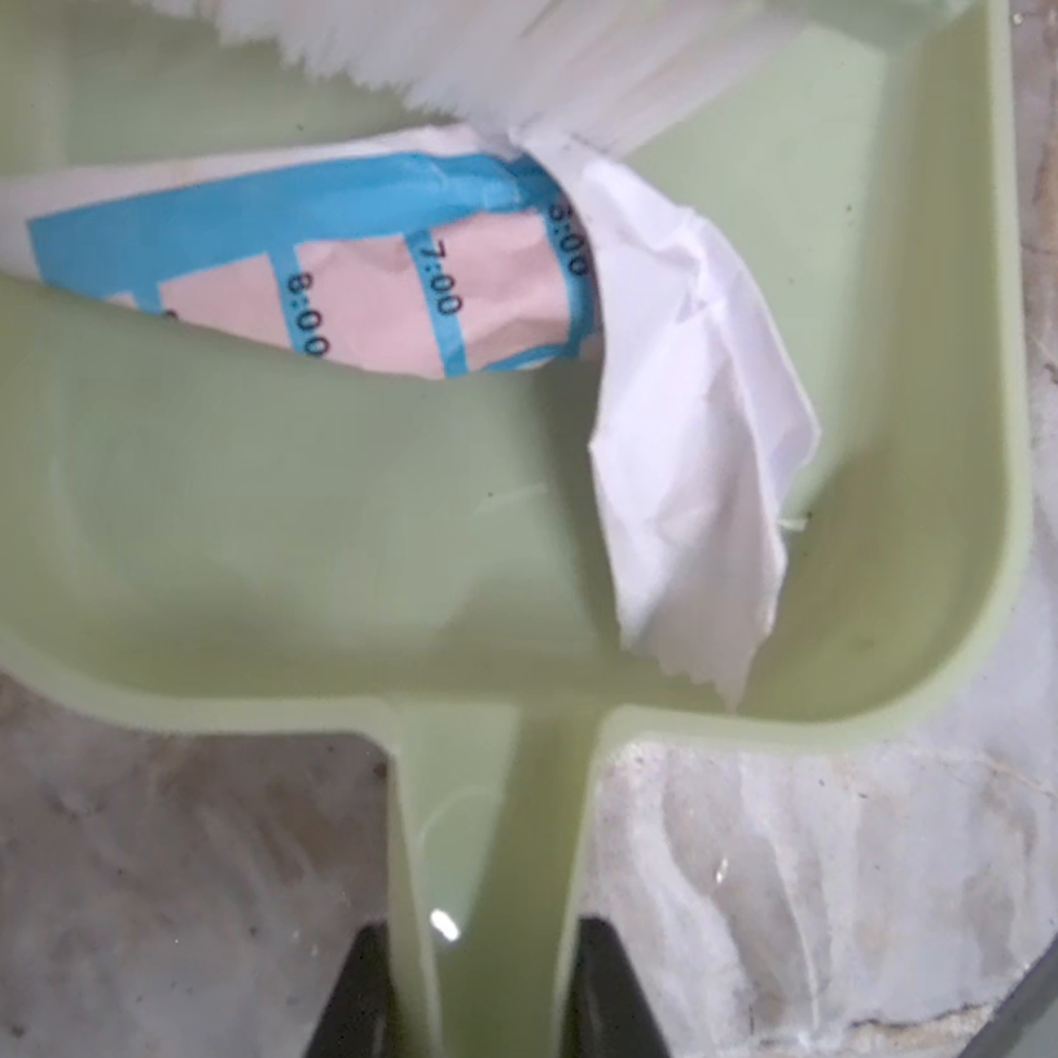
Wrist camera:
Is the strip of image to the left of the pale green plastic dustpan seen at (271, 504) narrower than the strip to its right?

yes

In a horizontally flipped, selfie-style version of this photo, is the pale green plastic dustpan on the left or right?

right

